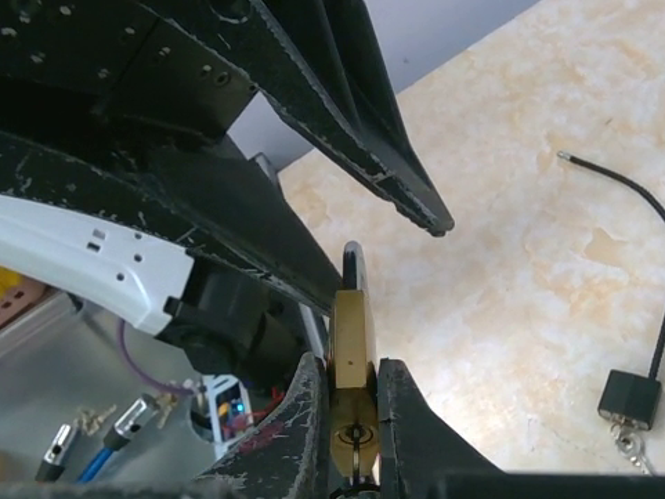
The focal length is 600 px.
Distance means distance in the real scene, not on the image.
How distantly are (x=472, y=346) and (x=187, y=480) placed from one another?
0.285m

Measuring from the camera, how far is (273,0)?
0.546 ft

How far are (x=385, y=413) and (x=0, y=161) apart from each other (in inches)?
4.30

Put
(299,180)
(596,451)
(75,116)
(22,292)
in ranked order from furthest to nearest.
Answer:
(22,292)
(299,180)
(596,451)
(75,116)

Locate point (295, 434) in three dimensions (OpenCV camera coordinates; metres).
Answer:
(-0.006, 0.029, 0.092)

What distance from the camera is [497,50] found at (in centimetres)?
65.4

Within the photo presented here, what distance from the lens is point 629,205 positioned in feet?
1.531

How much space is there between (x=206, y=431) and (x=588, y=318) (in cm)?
35.4

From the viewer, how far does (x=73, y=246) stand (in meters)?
0.421

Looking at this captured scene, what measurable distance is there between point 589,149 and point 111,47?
1.513ft

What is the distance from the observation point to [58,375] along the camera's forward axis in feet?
2.376

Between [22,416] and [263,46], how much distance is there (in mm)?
716

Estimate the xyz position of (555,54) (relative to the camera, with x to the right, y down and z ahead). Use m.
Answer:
(0.228, -0.199, 0.604)

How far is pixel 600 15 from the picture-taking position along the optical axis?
60.3cm

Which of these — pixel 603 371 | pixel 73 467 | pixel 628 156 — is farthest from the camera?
pixel 73 467

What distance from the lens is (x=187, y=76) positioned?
0.174 metres

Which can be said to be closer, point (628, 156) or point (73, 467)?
point (628, 156)

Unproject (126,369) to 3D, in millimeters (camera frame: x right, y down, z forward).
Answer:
(-224, 133, 667)

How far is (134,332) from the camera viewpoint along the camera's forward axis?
2.291 feet

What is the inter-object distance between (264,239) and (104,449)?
0.503 metres

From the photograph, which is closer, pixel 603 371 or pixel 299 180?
pixel 603 371

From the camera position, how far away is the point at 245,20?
0.133 meters
